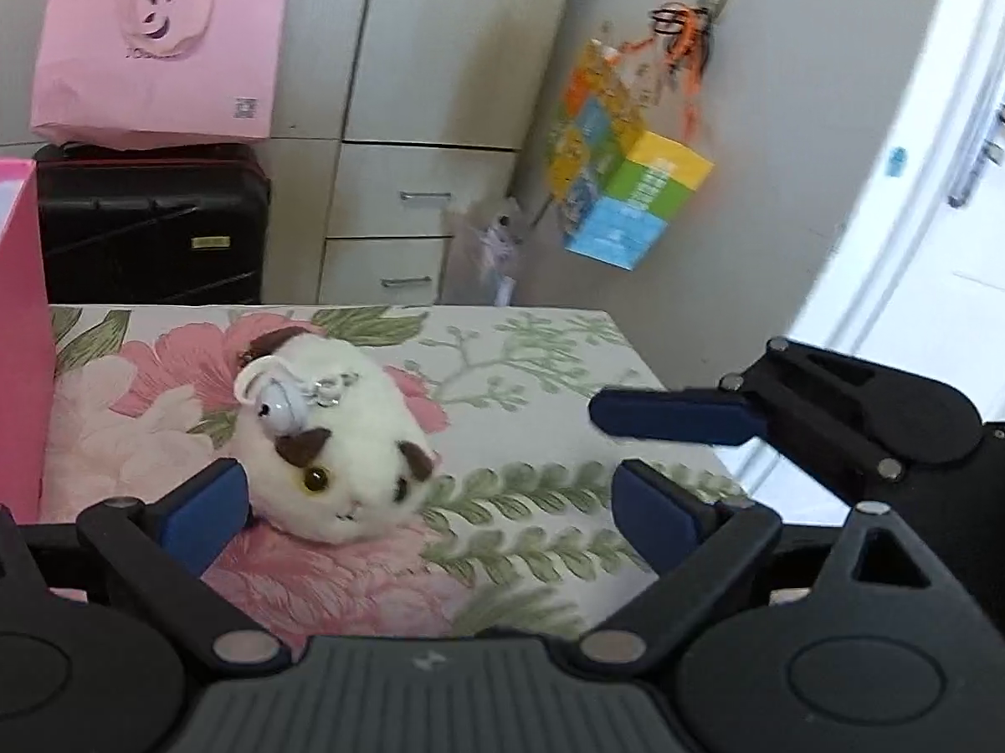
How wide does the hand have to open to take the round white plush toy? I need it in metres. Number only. 0.075
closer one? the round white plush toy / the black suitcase round white plush toy
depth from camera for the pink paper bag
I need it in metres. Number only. 0.673
